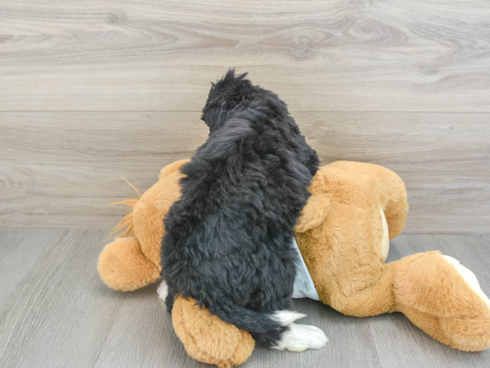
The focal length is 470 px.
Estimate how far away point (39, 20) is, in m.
0.753
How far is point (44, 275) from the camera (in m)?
0.751
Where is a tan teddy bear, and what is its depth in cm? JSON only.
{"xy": [328, 261], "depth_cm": 59.4}
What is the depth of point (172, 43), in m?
0.743
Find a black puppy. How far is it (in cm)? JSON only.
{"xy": [243, 216], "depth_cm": 53.7}
